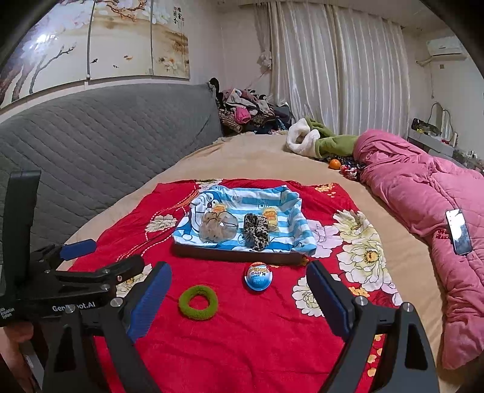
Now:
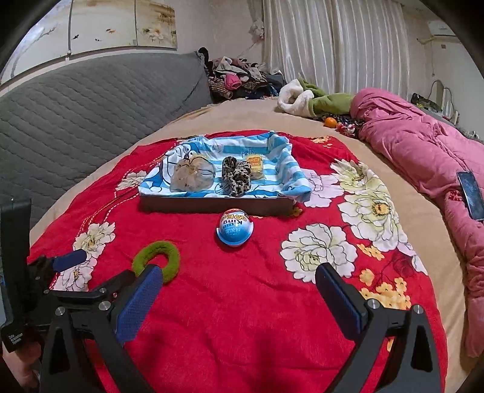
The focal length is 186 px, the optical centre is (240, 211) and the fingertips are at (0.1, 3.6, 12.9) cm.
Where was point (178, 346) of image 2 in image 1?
[224, 364]
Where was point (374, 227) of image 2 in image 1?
[364, 273]
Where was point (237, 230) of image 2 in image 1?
[262, 280]
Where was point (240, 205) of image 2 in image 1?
[262, 258]
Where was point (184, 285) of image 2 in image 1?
[223, 320]
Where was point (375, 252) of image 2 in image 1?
[362, 292]
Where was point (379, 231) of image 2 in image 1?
[368, 275]
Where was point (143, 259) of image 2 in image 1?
[188, 300]
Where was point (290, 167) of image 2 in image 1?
[300, 225]
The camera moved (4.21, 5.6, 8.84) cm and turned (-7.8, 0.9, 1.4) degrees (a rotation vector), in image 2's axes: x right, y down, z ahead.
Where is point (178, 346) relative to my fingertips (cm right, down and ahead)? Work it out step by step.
In image 1: (224, 364)
Lens distortion: too large to triangulate
Estimated depth ~ 15.0 cm
Right of the camera ~ -6.5 cm
Down from the camera ~ 14.3 cm
Offset = (right, down, depth) - fingertips = (-6.5, 14.3, 15.0) - (0.1, 3.6, 12.9) = (-6.6, 10.7, 2.1) cm
Would the fingertips close on that exact spot? no
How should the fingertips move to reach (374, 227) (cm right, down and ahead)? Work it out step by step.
In image 1: (364, 273)
Lens distortion: too large to triangulate
Estimated depth ~ 25.5 cm
Right of the camera ~ 22.6 cm
Down from the camera ~ 2.8 cm
Offset = (right, down, depth) - fingertips = (22.6, 2.8, 25.5) - (0.1, 3.6, 12.9) = (22.5, -0.8, 12.6) cm
Would the fingertips close on that exact spot? no
